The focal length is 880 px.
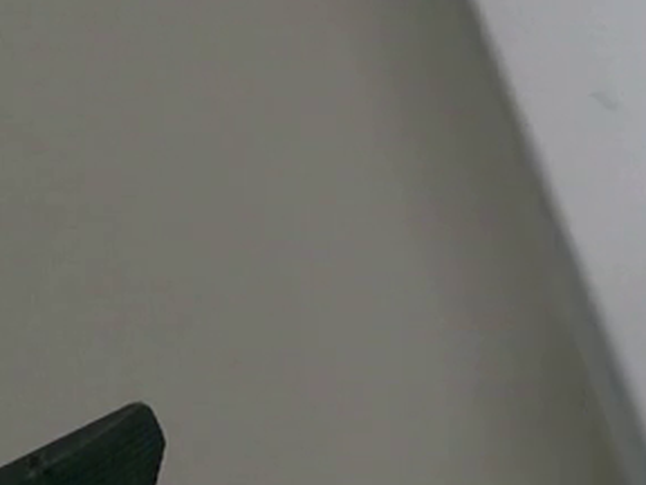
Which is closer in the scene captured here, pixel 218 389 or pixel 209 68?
pixel 218 389

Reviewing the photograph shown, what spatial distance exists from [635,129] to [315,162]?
0.572 ft

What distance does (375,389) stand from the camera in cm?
40.4

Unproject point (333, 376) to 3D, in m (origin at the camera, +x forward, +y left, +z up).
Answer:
(0.401, -0.005, -0.061)

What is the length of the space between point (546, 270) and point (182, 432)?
20.7 cm

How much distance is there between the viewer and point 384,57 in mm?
532

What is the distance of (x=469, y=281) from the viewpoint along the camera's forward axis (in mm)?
457

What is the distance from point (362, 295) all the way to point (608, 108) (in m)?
0.146

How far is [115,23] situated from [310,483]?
0.255m

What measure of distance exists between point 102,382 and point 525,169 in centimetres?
21.8

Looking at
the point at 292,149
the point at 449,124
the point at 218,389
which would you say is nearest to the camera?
the point at 218,389

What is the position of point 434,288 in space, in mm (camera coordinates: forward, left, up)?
(449, -57, -24)

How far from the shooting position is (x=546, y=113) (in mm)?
413

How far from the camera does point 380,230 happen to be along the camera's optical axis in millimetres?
459

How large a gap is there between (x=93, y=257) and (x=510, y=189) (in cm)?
23.5

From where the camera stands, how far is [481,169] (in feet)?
1.659

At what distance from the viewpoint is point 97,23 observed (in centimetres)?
46.9

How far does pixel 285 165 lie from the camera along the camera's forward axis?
1.513ft

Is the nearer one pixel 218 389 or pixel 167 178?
pixel 218 389

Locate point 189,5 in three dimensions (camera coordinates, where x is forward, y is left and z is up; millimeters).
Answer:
(500, 70, 126)

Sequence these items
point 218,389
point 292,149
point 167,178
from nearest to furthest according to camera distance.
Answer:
point 218,389
point 167,178
point 292,149

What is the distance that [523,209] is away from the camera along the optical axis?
494 mm

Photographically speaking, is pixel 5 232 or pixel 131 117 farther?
pixel 131 117
